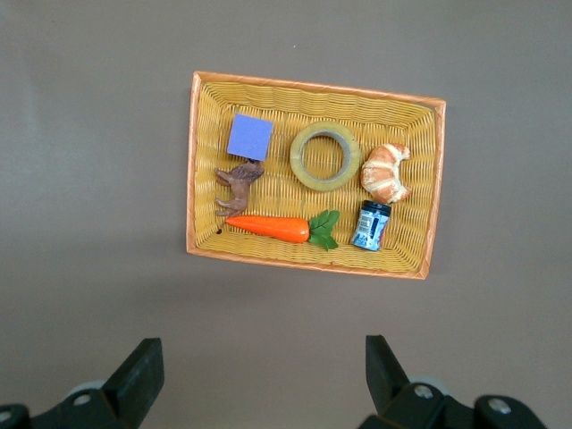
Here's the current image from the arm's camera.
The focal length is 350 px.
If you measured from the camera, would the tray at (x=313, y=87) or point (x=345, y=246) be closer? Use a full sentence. For the tray at (x=313, y=87) versus point (x=345, y=246), closer to the camera is the tray at (x=313, y=87).
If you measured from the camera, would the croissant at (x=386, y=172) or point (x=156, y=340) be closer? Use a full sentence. For the croissant at (x=386, y=172) versus point (x=156, y=340), closer to the camera is point (x=156, y=340).
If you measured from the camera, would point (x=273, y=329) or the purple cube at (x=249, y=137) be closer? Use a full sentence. For point (x=273, y=329) versus the purple cube at (x=249, y=137), closer to the camera is the purple cube at (x=249, y=137).
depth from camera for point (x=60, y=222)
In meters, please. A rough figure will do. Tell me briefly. Point (x=60, y=222) sits 0.60 meters from the camera.
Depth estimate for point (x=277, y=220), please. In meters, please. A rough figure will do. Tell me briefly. The photo places point (x=277, y=220) at a depth of 0.59 meters.
